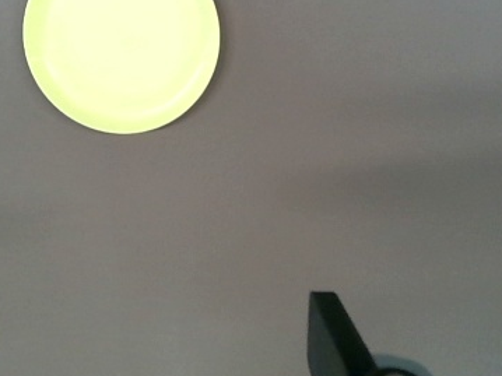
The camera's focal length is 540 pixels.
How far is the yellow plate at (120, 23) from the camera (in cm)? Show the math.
Real size ≈ 18.5 cm
Edges: (24, 34), (218, 34)
Size in the image = 218 - 24 = 194 px
Depth = focal length * real size / size in the image = 540 * 18.5 / 194 = 51.5 cm
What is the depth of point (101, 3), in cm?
51.3
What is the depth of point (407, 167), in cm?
54.1
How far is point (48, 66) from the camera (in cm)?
52.7
